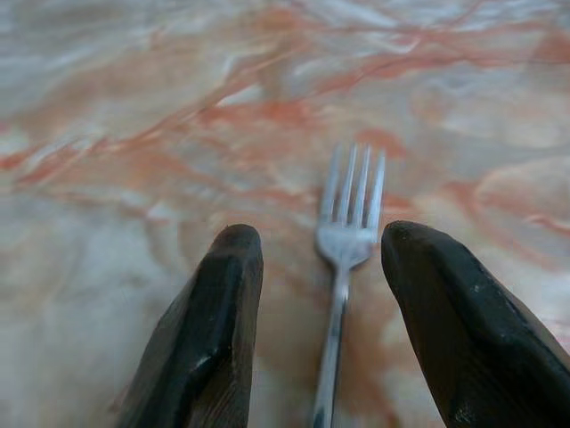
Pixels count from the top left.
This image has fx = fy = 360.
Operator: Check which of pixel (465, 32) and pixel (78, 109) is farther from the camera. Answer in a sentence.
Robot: The farther one is pixel (465, 32).
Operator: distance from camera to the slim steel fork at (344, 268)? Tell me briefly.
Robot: Somewhere near 12.8 cm.
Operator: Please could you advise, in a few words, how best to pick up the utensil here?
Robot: Grip it gently by the handle
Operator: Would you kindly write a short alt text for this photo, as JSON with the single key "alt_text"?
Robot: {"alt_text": "A metal fork lying on a marbled surface between two dark gripper fingers"}
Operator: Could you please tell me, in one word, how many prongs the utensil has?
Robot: Four
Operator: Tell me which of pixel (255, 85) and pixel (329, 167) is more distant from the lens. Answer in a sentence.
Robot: Pixel (255, 85) sits farther back.
